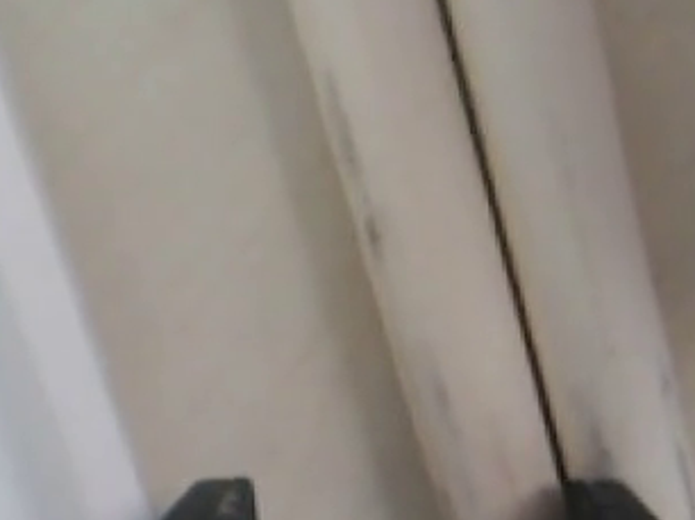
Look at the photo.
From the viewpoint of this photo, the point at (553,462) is 4.7 inches away.
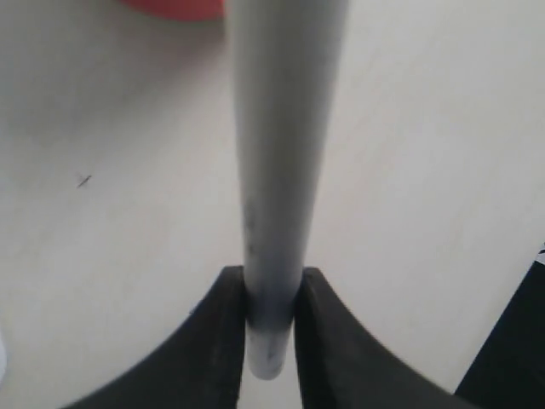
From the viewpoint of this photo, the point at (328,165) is 11.2 inches away.
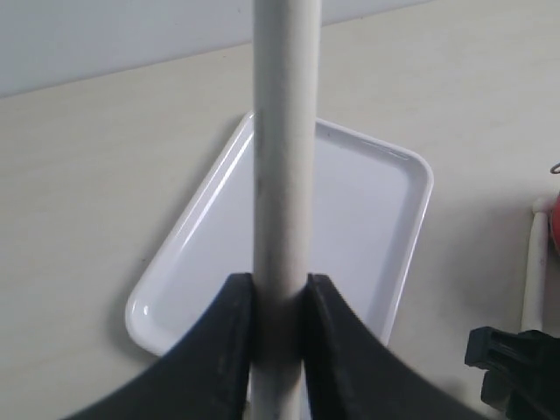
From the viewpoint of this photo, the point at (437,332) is 13.6 inches away.
